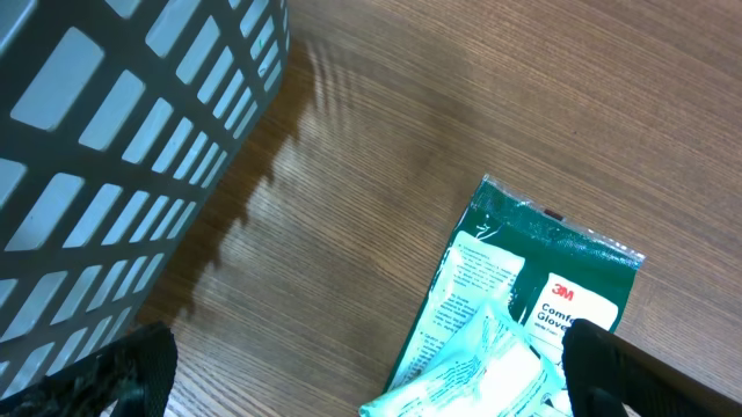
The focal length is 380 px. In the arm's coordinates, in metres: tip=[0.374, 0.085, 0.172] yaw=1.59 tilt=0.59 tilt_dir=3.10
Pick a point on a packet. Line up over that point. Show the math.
Packet: pixel (526, 260)
Going straight down, the gripper lands at: (361, 289)
Error right in the image ~ 0.118 m
Error up in the image ~ 0.022 m
Image right, in the arm's axes = (cos(yaw), sin(yaw)) = (cos(1.59), sin(1.59)) = (-0.019, 1.000)
Image up, in the arm's axes = (-sin(yaw), cos(yaw)) = (-1.000, -0.019)
Move = error right * image right + error up * image up = 0.118 * (-0.019, 1.000) + 0.022 * (-1.000, -0.019) = (-0.024, 0.118) m
Goal = tip + move = (0.374, 0.085) + (-0.024, 0.118) = (0.350, 0.203) m
Distance to move = sqrt((-0.024)**2 + 0.118**2) = 0.120 m
Lined up before the move (within 0.02 m)? 0.120 >= 0.02, so no
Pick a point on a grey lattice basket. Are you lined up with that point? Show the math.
Grey lattice basket: pixel (140, 79)
Going straight down, the gripper lands at: (361, 289)
Error right in the image ~ -0.075 m
Error up in the image ~ 0.078 m
Image right, in the arm's axes = (cos(yaw), sin(yaw)) = (cos(1.59), sin(1.59)) = (-0.019, 1.000)
Image up, in the arm's axes = (-sin(yaw), cos(yaw)) = (-1.000, -0.019)
Move = error right * image right + error up * image up = -0.075 * (-0.019, 1.000) + 0.078 * (-1.000, -0.019) = (-0.077, -0.076) m
Goal = tip + move = (0.374, 0.085) + (-0.077, -0.076) = (0.297, 0.009) m
Distance to move = sqrt((-0.077)**2 + (-0.076)**2) = 0.108 m
Lined up (within 0.02 m)? 0.108 >= 0.02, so no
